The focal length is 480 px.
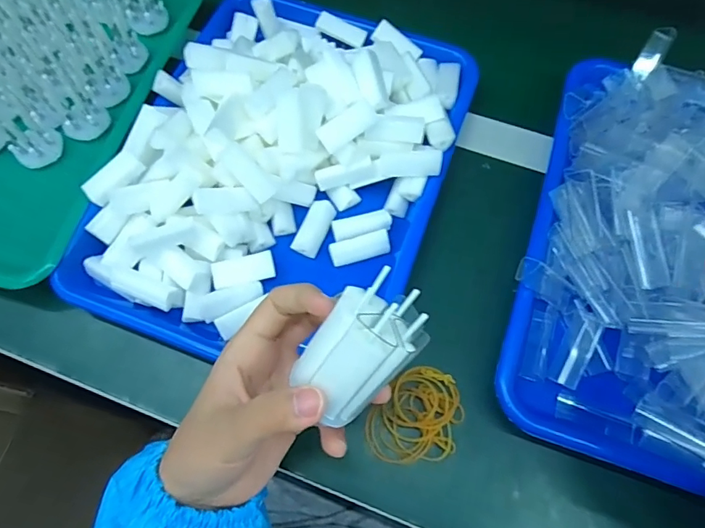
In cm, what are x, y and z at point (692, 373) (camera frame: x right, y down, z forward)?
(22.1, 7.1, 32.2)

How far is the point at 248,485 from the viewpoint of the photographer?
259mm

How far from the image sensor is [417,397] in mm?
340

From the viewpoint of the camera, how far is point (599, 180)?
36.1 centimetres

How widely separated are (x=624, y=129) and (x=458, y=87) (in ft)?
0.438

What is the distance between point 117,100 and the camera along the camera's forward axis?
0.425m

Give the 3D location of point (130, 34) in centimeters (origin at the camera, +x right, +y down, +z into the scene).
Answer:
(-20.4, -21.1, 43.1)

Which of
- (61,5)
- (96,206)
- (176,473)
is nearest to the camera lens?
(176,473)

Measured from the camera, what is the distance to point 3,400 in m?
0.491

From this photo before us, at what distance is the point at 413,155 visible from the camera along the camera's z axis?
0.383 metres

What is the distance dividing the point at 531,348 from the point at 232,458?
22.5cm

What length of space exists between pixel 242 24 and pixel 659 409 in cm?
44.0

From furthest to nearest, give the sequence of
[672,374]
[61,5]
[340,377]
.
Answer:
[61,5], [672,374], [340,377]

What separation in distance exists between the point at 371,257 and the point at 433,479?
16.4cm

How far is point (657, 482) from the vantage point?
309 millimetres

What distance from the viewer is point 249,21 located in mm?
423

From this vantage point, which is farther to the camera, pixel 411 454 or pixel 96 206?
pixel 96 206

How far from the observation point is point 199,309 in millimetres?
347

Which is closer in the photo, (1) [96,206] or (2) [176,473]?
(2) [176,473]

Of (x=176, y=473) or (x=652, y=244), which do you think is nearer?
(x=176, y=473)

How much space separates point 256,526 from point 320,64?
32.3 cm

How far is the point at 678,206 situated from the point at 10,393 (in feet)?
2.093

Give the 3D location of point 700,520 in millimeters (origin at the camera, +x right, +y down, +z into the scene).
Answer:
(214, 158, 306)
